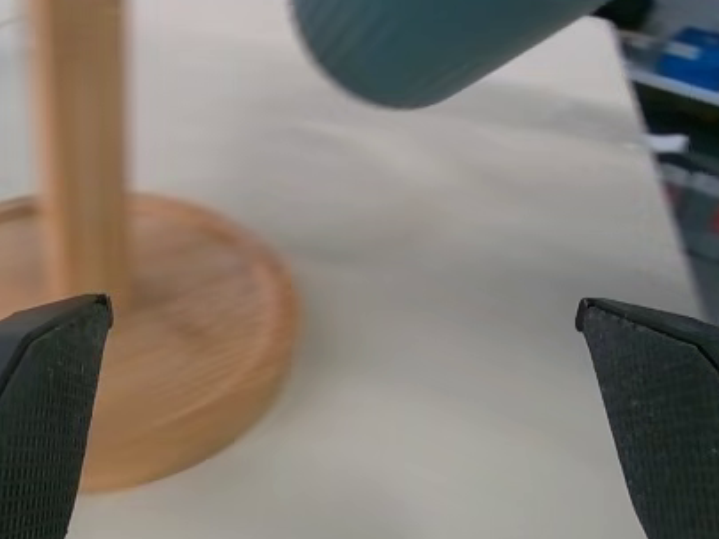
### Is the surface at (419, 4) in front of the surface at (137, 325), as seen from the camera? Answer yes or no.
Yes

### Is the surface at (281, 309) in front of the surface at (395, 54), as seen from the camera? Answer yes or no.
No

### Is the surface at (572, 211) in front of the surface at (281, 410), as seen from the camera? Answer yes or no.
No

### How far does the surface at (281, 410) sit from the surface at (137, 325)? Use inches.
2.0 in

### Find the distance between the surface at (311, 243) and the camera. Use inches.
11.0 in

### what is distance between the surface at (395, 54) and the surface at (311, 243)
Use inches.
4.0 in

